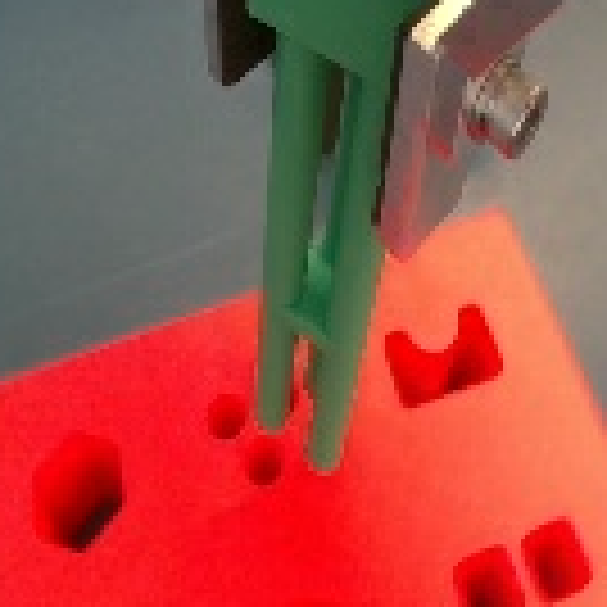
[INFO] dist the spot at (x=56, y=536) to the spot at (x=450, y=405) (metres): 0.156
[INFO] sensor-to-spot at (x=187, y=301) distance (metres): 0.352
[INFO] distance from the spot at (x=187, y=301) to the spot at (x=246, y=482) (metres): 0.113
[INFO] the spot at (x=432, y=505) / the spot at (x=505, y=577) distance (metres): 0.030
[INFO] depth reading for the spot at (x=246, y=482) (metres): 0.257
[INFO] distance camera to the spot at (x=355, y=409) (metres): 0.269
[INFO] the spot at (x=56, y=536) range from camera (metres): 0.274
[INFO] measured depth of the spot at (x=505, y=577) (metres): 0.248
